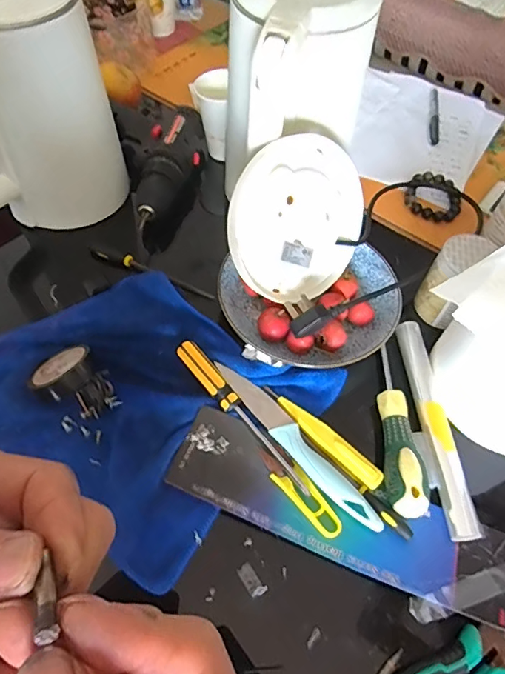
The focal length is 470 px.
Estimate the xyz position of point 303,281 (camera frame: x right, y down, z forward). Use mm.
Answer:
(49, -54, 454)

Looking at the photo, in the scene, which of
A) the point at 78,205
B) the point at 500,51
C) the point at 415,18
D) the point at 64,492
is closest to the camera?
the point at 64,492

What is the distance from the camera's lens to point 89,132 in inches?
18.81

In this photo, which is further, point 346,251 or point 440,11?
point 440,11

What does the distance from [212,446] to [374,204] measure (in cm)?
33.3

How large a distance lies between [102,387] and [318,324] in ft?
0.655

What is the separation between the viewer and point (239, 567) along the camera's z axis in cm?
36.2

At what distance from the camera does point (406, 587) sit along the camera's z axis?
350 millimetres

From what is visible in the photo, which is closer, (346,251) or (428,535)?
(428,535)

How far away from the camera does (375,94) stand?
69.6cm

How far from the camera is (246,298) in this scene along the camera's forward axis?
48.4 cm

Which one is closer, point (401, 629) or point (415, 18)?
point (401, 629)

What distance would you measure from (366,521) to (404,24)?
3.869 feet

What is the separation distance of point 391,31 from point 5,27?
1.043 metres

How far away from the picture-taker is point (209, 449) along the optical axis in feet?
1.330

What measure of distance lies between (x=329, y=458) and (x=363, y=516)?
5.2cm

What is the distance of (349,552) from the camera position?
366 mm

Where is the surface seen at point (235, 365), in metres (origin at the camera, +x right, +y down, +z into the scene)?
(-0.016, 0.027, 0.442)

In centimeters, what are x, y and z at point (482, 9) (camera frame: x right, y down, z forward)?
(50.0, -71.0, 102.7)

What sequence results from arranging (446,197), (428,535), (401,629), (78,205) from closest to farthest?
(401,629)
(428,535)
(78,205)
(446,197)

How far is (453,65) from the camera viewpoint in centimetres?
107.6

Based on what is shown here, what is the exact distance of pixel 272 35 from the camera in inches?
13.88

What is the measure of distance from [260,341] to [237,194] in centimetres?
14.2
